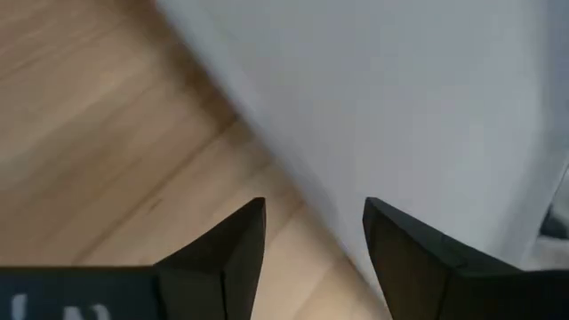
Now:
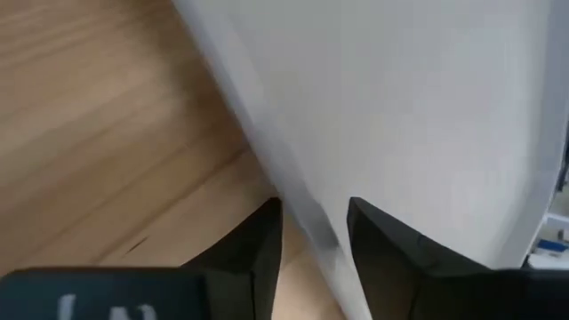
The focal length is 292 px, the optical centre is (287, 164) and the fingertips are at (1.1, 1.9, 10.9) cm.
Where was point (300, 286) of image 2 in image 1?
[306, 239]
